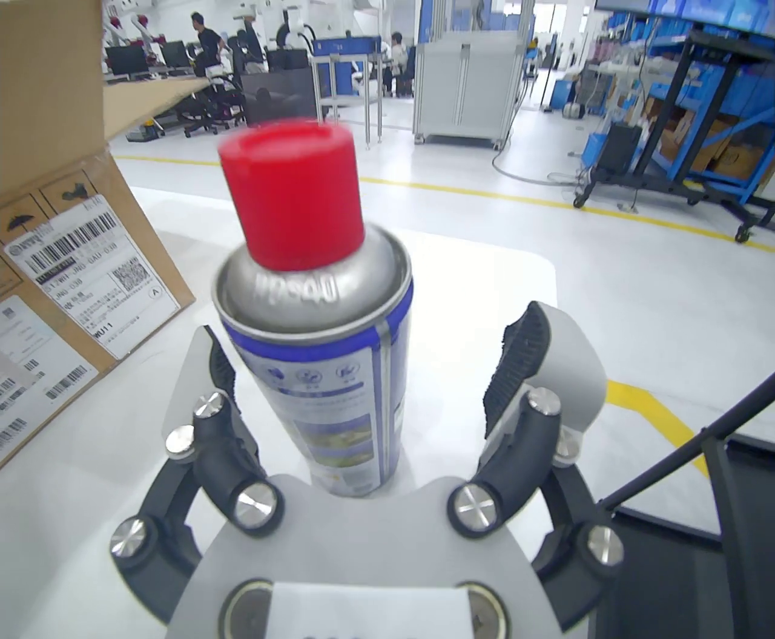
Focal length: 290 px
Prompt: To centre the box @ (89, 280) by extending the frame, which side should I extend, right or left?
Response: left

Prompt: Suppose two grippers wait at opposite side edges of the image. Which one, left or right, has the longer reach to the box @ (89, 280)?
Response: right

